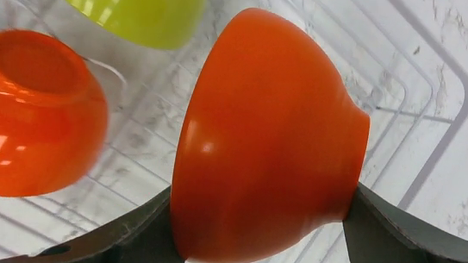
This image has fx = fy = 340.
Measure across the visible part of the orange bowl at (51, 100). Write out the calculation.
Real size ≈ 9.4 cm
Edges: (52, 37), (52, 190)
Apparent size = 190 - 37 = 153 px
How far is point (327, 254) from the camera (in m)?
0.383
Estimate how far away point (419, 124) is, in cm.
40.4
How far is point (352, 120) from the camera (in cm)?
12.5
